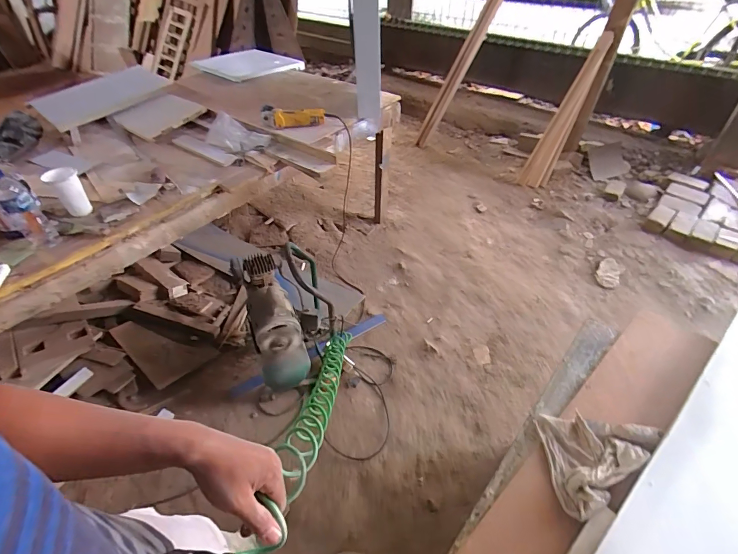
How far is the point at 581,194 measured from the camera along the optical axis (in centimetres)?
242.5

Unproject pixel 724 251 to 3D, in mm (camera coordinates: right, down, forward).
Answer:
(1858, -131, 1961)

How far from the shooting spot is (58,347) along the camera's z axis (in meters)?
1.485

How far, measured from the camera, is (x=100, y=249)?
3.423 ft

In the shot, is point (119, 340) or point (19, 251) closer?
point (19, 251)

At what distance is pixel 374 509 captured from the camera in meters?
1.292

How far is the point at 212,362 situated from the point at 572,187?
2487mm

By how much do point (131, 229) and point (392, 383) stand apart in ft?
3.752

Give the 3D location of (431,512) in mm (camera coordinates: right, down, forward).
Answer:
(210, 793, 1264)

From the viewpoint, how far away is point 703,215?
214.2 cm

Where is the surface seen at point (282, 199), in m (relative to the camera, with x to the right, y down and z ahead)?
(-0.528, -0.473, 2.299)

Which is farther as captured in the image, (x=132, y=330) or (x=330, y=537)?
(x=132, y=330)

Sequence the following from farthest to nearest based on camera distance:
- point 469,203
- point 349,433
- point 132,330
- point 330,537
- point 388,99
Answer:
point 469,203
point 388,99
point 132,330
point 349,433
point 330,537

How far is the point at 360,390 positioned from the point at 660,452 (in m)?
1.118

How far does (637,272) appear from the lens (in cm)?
201.5

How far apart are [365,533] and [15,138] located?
184.7 cm

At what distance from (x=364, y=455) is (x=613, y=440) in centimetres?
94.2

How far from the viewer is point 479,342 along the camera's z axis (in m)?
1.759

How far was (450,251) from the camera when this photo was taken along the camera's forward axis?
2184mm

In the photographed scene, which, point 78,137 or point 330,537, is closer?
point 330,537

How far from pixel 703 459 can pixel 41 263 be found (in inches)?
59.13

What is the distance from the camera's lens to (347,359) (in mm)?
1671

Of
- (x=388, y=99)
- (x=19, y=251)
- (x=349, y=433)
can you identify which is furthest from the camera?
(x=388, y=99)
